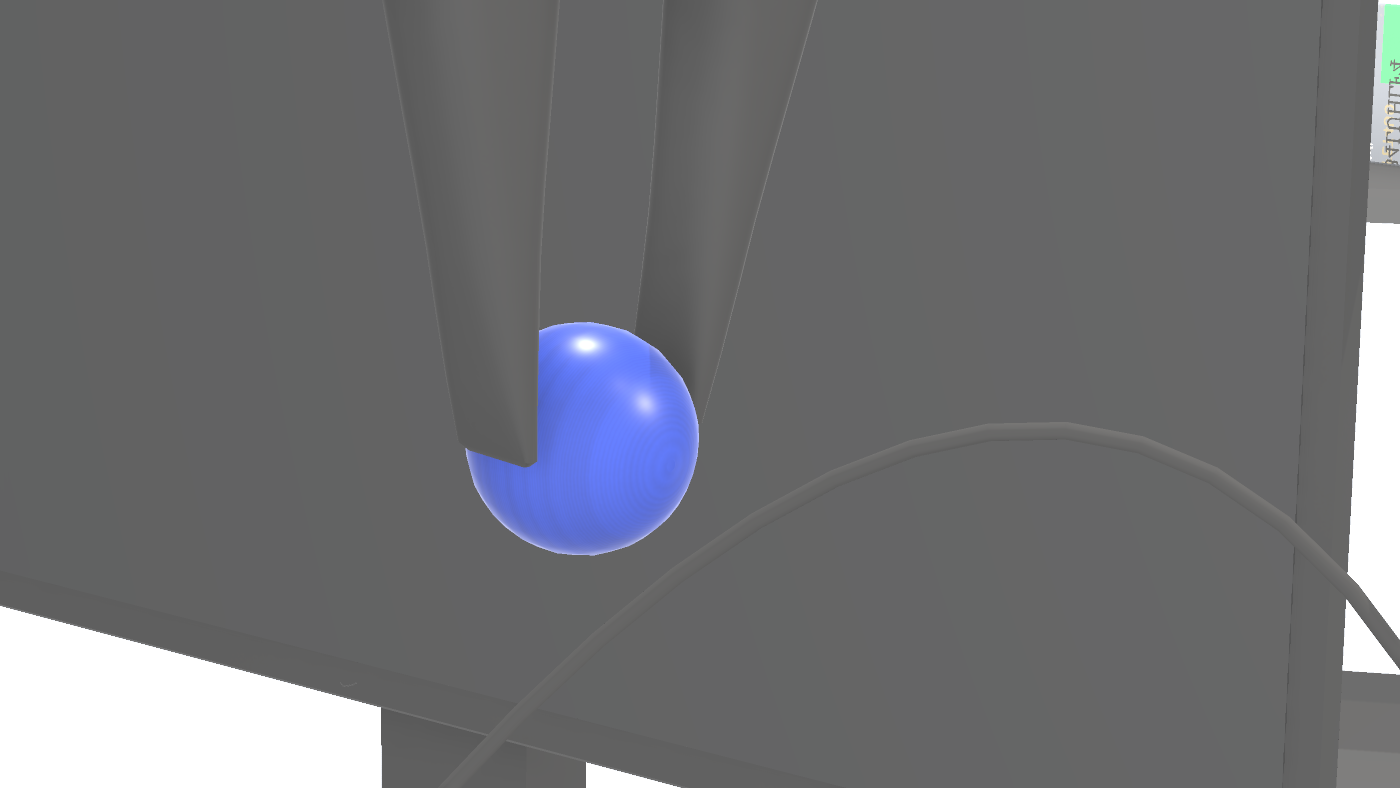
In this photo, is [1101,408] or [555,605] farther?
[555,605]

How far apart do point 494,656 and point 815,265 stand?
6.22 inches

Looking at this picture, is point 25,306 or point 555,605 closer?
point 555,605

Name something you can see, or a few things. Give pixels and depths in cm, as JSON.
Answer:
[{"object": "ball", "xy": [597, 445], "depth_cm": 55.5}]

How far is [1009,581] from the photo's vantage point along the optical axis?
793mm

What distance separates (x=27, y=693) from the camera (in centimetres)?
282.8

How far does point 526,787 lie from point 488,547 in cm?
6.9

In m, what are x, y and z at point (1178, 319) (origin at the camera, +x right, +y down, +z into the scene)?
(0.107, -0.017, 0.754)

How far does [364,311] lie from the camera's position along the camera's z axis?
0.916m

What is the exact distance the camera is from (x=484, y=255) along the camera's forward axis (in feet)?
1.755

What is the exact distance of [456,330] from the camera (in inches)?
21.50

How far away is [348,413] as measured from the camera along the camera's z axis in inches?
36.45

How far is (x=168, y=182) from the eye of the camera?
0.959 m

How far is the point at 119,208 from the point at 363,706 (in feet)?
6.789

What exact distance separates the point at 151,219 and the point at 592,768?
2.233 metres

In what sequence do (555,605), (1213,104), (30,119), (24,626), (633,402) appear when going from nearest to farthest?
(633,402) → (1213,104) → (555,605) → (30,119) → (24,626)

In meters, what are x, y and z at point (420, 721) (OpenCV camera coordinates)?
(-0.078, 0.092, 0.940)

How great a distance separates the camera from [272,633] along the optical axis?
3.144ft
